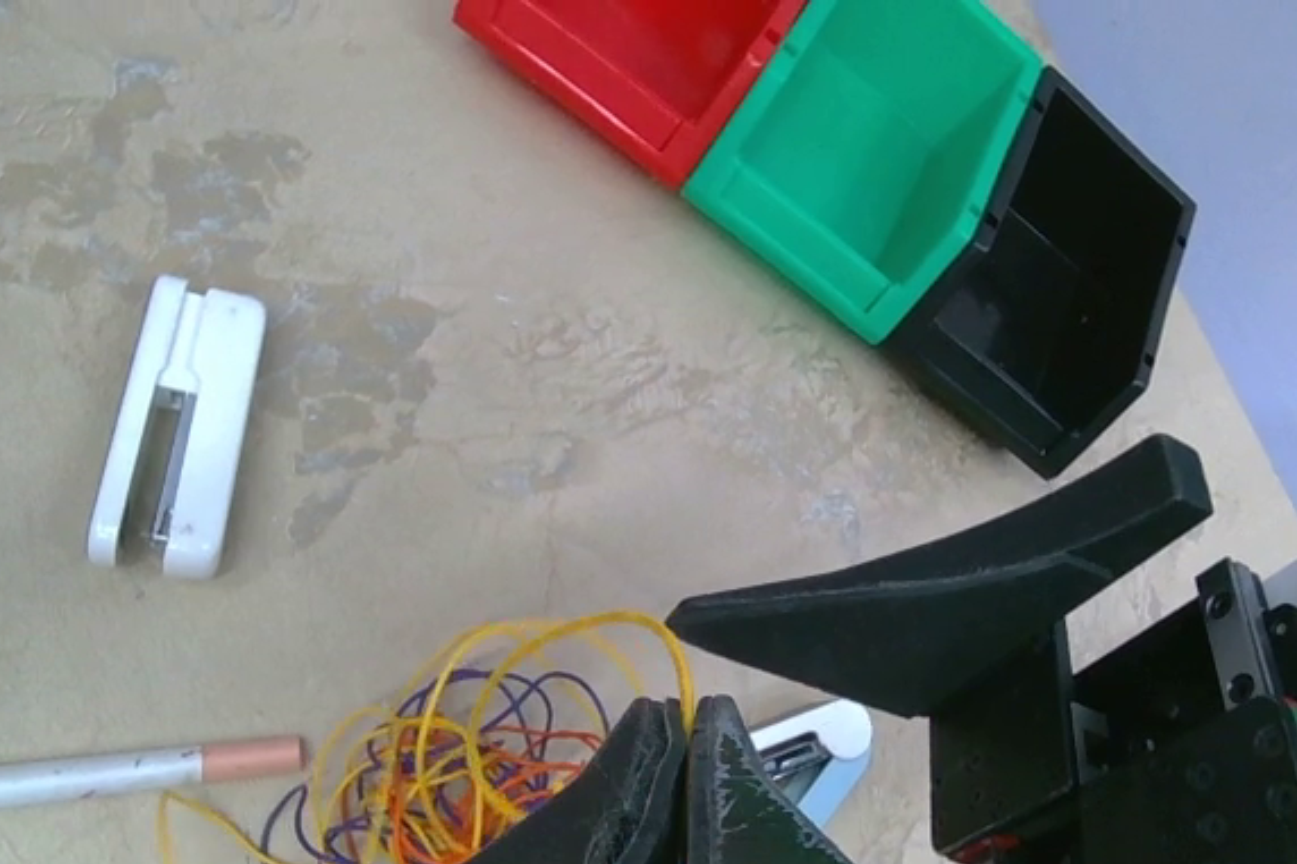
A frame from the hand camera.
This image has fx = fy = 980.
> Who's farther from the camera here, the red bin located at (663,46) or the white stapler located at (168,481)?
I think the red bin.
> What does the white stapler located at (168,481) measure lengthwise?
Roughly 93 mm at its longest.
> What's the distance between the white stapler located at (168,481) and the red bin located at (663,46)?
roughly 330 mm
